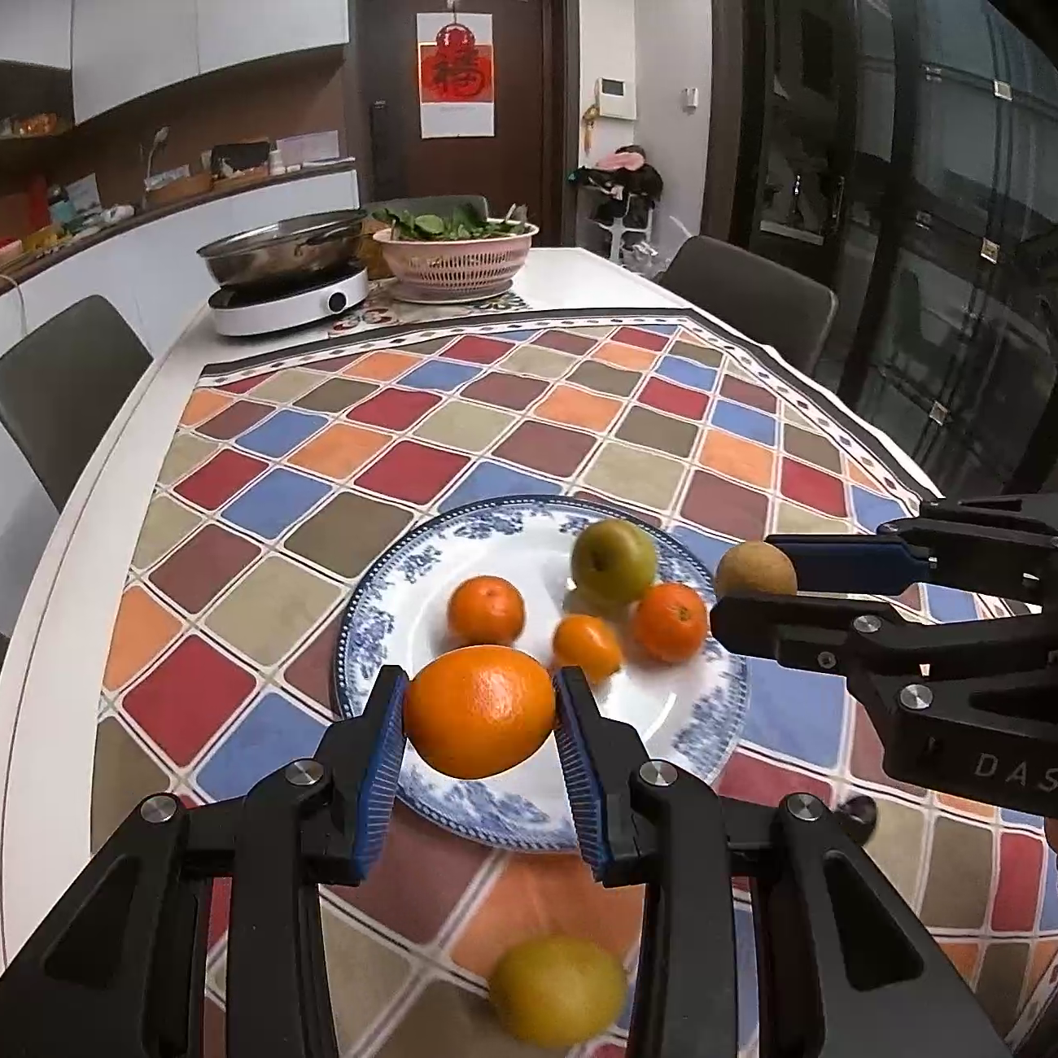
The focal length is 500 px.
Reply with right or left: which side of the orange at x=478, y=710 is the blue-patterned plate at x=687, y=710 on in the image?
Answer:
Right
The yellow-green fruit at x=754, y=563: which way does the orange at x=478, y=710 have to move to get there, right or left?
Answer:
Right
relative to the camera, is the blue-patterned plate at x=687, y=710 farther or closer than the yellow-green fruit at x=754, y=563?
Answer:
Farther
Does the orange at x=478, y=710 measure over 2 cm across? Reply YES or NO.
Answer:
YES
